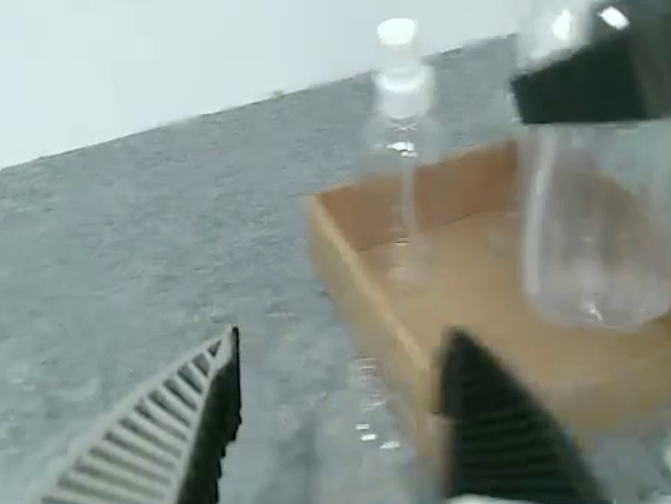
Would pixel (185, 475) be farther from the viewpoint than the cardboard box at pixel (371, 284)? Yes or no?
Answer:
no
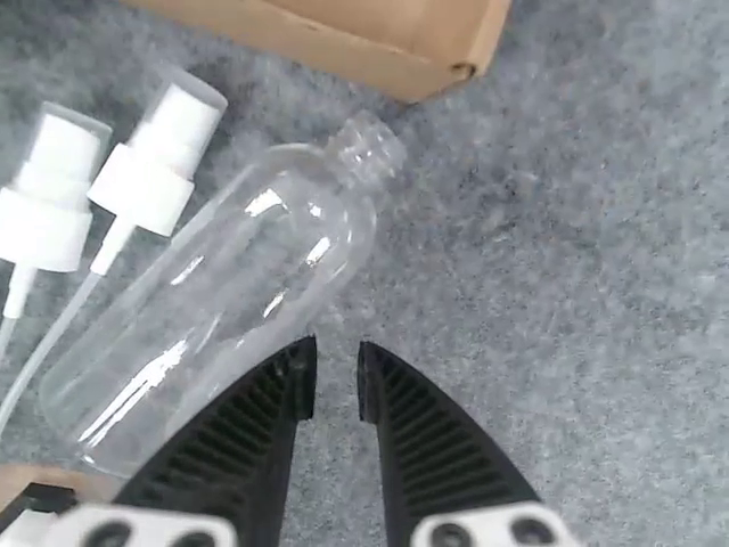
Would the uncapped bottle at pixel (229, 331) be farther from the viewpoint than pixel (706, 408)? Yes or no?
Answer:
no
